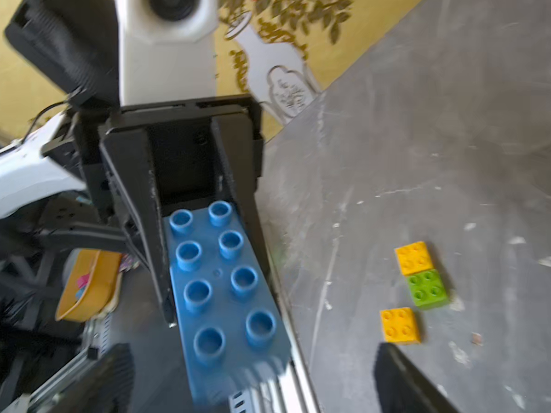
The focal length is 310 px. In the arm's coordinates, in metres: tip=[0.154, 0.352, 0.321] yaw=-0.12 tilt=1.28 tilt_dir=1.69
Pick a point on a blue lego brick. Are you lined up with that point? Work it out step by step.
Blue lego brick: at (235, 340)
Going straight down, the gripper lands at: (248, 359)
Offset right in the picture ≈ -0.001 m
Offset up in the picture ≈ 0.004 m
Picture right, in the arm's axes = (cos(yaw), sin(yaw)) = (cos(-0.12), sin(-0.12)) = (0.993, -0.120)
Picture up, in the arm's axes = (-sin(yaw), cos(yaw)) = (0.120, 0.993)
Move = offset right × picture right + offset up × picture up = -0.001 × (0.993, -0.120) + 0.004 × (0.120, 0.993) = (-0.001, 0.004) m
New position = tip + move = (0.154, 0.352) + (-0.001, 0.004) = (0.153, 0.356) m
Distance to move = √((-0.001)² + 0.004²) = 0.004 m
Lined up (within 0.02 m)? 0.004 < 0.02, so yes
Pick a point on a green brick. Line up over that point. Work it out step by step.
Green brick: at (425, 283)
Going straight down, the gripper lands at: (248, 359)
Offset right in the picture ≈ 0.015 m
Offset up in the picture ≈ 0.129 m
Picture right, in the arm's axes = (cos(yaw), sin(yaw)) = (cos(-0.12), sin(-0.12)) = (0.993, -0.120)
Picture up, in the arm's axes = (-sin(yaw), cos(yaw)) = (0.120, 0.993)
Move = offset right × picture right + offset up × picture up = 0.015 × (0.993, -0.120) + 0.129 × (0.120, 0.993) = (0.030, 0.126) m
New position = tip + move = (0.154, 0.352) + (0.030, 0.126) = (0.184, 0.478) m
Distance to move = √(0.030² + 0.126²) = 0.130 m
Lined up already (within 0.02 m)? 0.130 ≥ 0.02, so no
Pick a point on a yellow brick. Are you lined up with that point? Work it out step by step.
Yellow brick: at (398, 319)
Going straight down, the gripper lands at: (248, 359)
Offset right in the picture ≈ -0.024 m, after correcting for the viewing angle (in raw pixels, the point is right of the landing spot)
Offset up in the picture ≈ 0.100 m
Picture right, in the arm's axes = (cos(yaw), sin(yaw)) = (cos(-0.12), sin(-0.12)) = (0.993, -0.120)
Picture up, in the arm's axes = (-sin(yaw), cos(yaw)) = (0.120, 0.993)
Move = offset right × picture right + offset up × picture up = -0.024 × (0.993, -0.120) + 0.100 × (0.120, 0.993) = (-0.012, 0.102) m
New position = tip + move = (0.154, 0.352) + (-0.012, 0.102) = (0.142, 0.454) m
Distance to move = √((-0.012)² + 0.102²) = 0.103 m
Lined up (within 0.02 m)? 0.103 ≥ 0.02, so no
